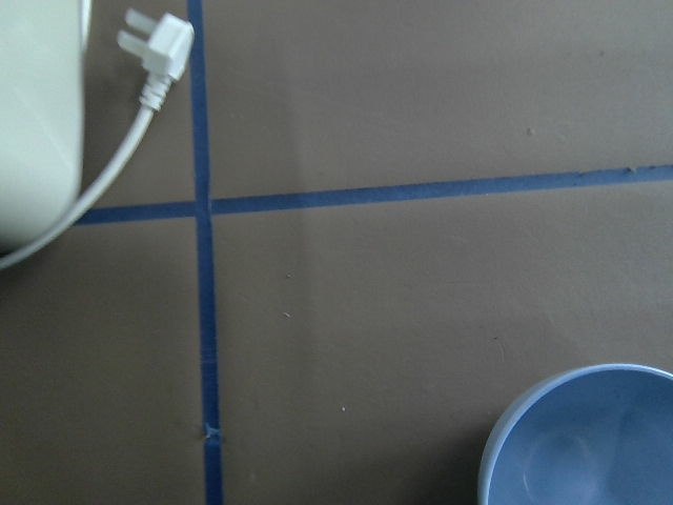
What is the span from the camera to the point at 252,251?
0.967 feet

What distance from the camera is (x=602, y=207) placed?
29.8 cm

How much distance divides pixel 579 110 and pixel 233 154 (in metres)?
0.217

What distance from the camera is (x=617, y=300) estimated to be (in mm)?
291

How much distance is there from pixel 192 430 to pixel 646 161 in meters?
0.317

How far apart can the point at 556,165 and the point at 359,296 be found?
14.6 cm

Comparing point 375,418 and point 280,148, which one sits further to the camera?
point 280,148

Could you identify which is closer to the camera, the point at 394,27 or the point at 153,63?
the point at 153,63

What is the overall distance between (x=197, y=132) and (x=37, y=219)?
0.103m

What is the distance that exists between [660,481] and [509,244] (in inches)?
6.02

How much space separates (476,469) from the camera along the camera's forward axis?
279mm

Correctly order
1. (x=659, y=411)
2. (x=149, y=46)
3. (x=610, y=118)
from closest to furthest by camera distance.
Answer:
(x=659, y=411) < (x=149, y=46) < (x=610, y=118)

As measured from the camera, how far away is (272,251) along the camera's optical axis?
295 mm

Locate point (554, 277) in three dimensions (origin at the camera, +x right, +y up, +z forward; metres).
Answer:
(0.130, -0.013, 0.292)

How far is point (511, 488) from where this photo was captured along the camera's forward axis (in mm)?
268

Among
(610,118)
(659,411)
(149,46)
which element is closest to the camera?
(659,411)

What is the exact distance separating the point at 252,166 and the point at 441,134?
4.65 inches

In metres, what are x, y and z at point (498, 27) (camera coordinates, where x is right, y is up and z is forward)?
(0.103, 0.145, 0.311)

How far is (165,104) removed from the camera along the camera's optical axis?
0.306m

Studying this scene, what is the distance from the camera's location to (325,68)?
12.15 inches

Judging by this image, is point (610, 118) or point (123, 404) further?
point (610, 118)

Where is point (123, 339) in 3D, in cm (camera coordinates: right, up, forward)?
(-12.6, -4.9, 28.8)

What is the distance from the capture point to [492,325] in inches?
11.38
